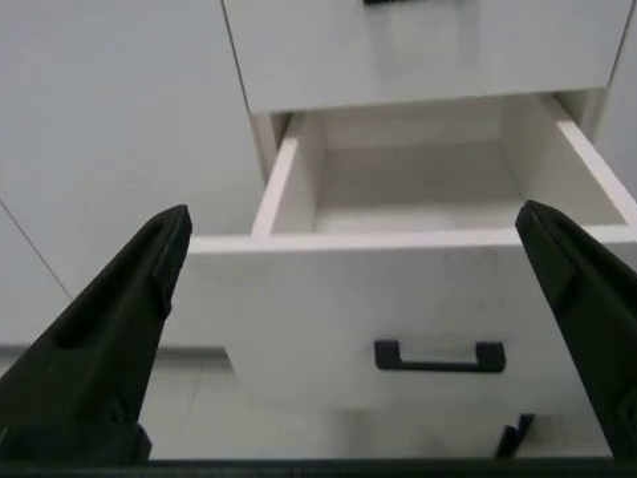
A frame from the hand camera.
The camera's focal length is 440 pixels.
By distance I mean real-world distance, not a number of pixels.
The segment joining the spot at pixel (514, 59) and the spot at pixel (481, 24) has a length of 4.9 centimetres.
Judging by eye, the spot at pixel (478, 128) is 67.6 centimetres from the camera.
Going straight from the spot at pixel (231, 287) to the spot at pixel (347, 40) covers 26.8 centimetres.
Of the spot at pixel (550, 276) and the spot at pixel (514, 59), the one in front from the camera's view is the spot at pixel (550, 276).
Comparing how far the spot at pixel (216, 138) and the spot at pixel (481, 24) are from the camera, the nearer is the spot at pixel (481, 24).
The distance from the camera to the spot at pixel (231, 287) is 33.6 centimetres.
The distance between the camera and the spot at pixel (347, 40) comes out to 43.1 centimetres.
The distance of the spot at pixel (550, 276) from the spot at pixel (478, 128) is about 61.8 centimetres.
